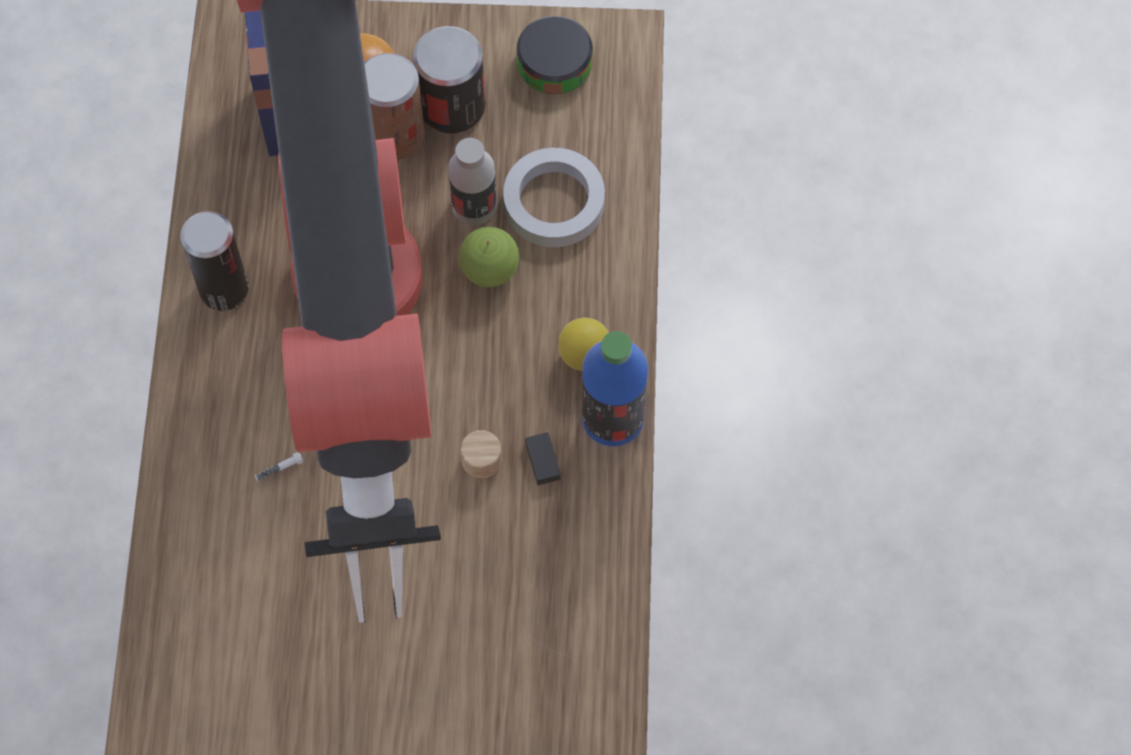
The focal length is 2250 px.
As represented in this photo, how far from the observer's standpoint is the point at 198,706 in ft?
7.308

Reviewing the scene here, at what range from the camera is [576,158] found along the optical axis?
244.9cm

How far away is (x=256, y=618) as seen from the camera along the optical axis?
2264 mm

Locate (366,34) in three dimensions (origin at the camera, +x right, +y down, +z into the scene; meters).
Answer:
(-0.219, -0.376, 2.470)

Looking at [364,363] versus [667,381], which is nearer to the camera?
[364,363]

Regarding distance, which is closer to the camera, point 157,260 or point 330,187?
point 330,187

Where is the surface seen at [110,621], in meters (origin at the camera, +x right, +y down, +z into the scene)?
(-0.609, 0.327, 3.012)

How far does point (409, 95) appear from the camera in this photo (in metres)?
2.371

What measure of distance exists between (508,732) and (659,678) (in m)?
0.786

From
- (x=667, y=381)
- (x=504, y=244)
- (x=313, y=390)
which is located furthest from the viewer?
(x=667, y=381)

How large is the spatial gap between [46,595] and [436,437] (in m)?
0.916

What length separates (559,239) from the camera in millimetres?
2416

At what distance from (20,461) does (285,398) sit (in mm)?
879

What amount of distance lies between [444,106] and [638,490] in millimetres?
471

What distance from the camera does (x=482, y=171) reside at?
235.8 centimetres

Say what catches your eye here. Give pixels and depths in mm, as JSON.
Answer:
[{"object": "bottle", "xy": [614, 390], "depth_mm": 2217}]

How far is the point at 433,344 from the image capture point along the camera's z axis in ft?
7.829

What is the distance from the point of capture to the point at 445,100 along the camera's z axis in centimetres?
241.9
